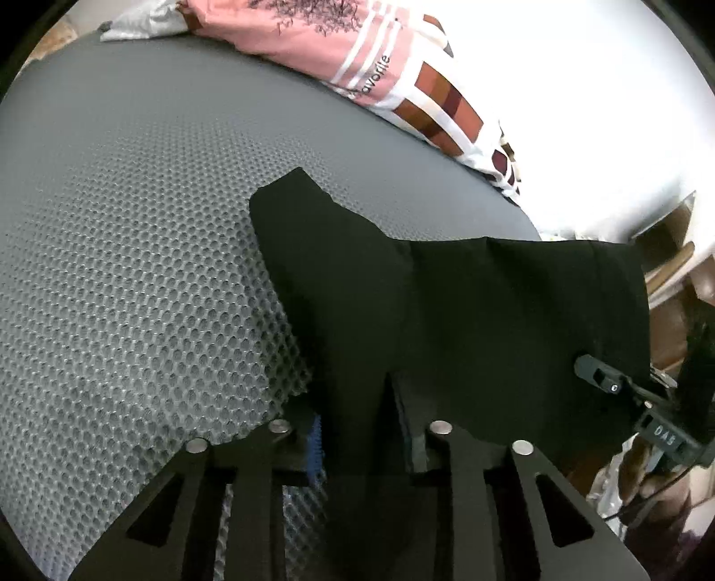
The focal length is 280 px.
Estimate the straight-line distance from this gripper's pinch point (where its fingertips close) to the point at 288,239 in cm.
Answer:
7.6

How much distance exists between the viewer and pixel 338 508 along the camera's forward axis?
0.107m

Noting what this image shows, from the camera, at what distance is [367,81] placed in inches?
12.00

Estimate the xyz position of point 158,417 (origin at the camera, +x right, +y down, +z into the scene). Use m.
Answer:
(-0.088, 0.050, 0.089)

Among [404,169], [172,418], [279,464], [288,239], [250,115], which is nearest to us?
[279,464]

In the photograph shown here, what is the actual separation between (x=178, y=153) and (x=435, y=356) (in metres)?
0.218

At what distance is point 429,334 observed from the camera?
0.160 m

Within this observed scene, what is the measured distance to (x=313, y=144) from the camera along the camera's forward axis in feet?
0.719

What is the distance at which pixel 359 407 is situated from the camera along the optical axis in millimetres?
117

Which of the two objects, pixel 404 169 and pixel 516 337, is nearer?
pixel 516 337

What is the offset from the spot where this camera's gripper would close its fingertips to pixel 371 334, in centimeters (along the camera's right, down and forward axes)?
(0.5, -1.9, 0.4)

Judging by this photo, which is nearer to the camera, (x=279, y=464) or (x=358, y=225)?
(x=279, y=464)

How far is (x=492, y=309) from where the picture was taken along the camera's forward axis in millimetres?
167

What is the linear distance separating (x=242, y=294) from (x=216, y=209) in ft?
0.191

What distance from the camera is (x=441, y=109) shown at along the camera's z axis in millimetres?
351

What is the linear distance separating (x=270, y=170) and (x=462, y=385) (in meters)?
0.195

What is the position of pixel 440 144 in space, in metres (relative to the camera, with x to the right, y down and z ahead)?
(0.134, -0.266, 0.401)

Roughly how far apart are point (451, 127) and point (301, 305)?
42.3cm

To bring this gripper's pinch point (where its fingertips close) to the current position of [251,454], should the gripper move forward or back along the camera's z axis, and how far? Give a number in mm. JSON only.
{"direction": "back", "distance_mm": 65}

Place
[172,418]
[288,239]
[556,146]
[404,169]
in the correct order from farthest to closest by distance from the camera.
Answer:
[556,146] > [404,169] > [288,239] > [172,418]

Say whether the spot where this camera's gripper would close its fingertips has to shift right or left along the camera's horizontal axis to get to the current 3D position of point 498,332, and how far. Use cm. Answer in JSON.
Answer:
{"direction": "right", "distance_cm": 8.9}

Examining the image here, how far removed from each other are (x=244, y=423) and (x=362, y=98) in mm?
416

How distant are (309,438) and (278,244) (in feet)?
0.312

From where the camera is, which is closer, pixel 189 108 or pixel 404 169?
pixel 189 108

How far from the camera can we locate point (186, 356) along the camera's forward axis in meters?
0.108

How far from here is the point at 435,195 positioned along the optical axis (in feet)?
0.996

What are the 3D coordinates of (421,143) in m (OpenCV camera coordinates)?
(0.090, -0.237, 0.361)
